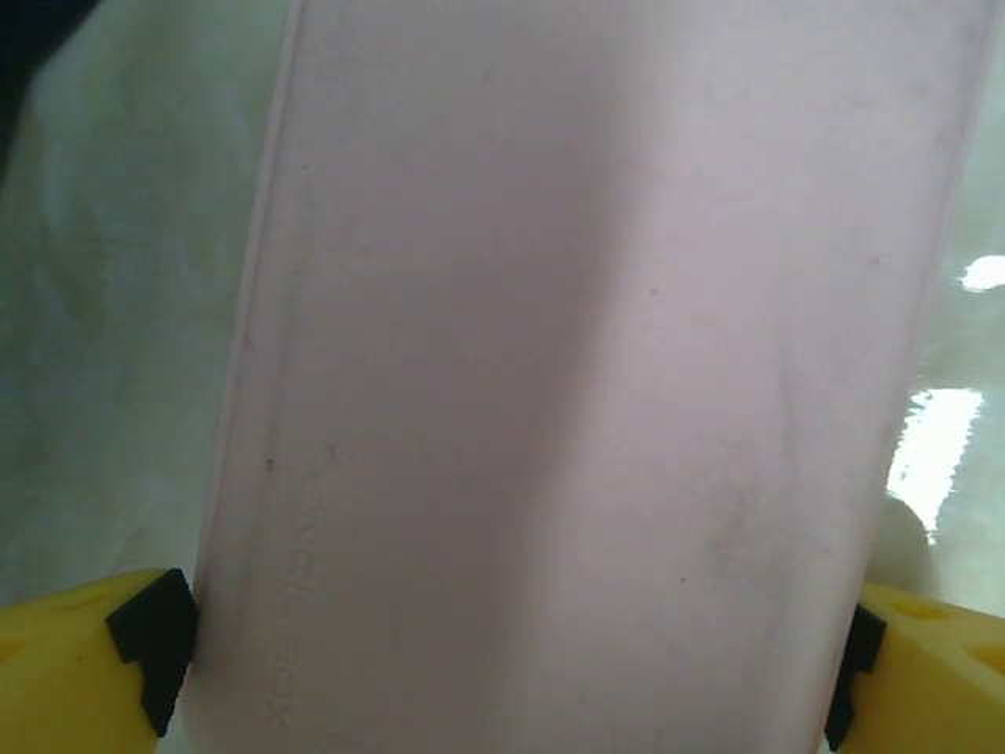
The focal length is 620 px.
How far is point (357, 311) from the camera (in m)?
0.08
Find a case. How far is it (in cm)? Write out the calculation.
Location: (581, 346)
Opposite edges: (238, 319), (897, 424)
Apparent size = √((897 - 238)² + (424 - 319)²) = 667 px
Physical size ≈ 8.4 cm
Depth = focal length × physical size / apparent size = 620 × 8.4 / 667 = 7.8 cm
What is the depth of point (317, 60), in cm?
7.9
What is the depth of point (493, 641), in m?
0.08
